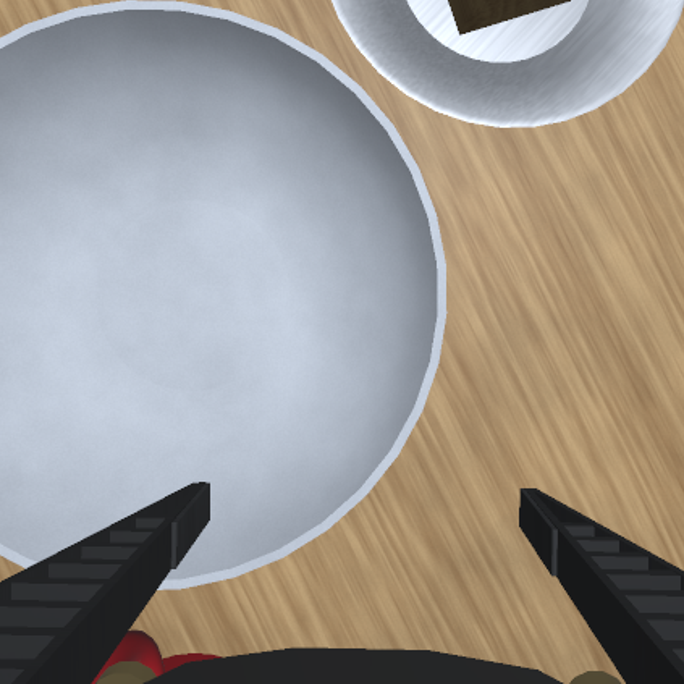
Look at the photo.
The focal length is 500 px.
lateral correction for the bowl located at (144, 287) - Left: 3.5 inches
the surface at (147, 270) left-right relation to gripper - Left
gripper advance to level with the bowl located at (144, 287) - 3.2 inches
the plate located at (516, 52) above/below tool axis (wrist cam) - Up: 6.0 inches
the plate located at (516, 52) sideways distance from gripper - Right: 2.5 inches
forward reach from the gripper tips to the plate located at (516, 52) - 3.7 inches
